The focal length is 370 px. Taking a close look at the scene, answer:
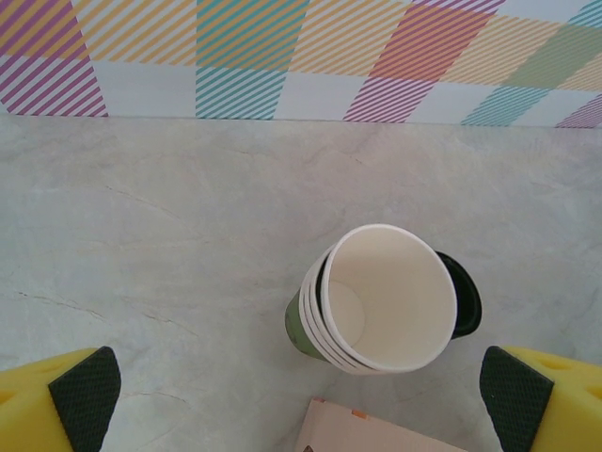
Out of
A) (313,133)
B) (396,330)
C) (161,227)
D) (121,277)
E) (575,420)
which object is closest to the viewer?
(575,420)

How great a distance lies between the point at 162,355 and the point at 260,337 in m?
0.087

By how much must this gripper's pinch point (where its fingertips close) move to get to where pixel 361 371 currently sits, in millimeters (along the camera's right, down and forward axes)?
(40, 55, 137)

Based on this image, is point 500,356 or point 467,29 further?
point 467,29

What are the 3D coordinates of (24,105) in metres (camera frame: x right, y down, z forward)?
(-0.259, -0.116, 0.350)

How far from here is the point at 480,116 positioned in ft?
1.631

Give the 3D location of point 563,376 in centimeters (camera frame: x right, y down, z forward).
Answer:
(5.3, 2.9, 7.2)

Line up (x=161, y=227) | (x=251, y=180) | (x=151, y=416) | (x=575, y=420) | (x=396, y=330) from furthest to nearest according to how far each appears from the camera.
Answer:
(x=251, y=180), (x=161, y=227), (x=151, y=416), (x=396, y=330), (x=575, y=420)

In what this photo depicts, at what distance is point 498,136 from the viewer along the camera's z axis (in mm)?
520

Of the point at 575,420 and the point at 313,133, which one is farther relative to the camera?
the point at 313,133

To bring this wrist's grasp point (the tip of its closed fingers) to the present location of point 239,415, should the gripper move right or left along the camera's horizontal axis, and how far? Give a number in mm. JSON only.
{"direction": "left", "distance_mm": 49}

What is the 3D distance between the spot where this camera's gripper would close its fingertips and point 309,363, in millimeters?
271

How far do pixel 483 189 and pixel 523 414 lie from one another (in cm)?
45.4

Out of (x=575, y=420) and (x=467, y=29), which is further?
(x=467, y=29)

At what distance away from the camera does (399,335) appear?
264 mm

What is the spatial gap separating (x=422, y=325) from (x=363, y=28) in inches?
10.12

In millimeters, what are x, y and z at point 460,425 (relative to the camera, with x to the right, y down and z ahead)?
(163, 196, 362)

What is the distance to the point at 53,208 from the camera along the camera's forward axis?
13.25 inches

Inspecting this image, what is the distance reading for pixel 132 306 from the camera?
0.325 meters

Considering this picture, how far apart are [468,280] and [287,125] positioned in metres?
0.265

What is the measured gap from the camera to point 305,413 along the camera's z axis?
1.083ft

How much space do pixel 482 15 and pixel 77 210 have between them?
1.358 feet

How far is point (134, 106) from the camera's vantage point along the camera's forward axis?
14.73 inches

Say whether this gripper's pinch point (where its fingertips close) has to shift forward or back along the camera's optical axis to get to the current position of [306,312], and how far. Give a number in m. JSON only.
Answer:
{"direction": "forward", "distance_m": 0.152}

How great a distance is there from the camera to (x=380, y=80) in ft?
1.300

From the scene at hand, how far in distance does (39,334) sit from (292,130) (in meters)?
0.318

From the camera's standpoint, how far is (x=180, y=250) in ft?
1.159
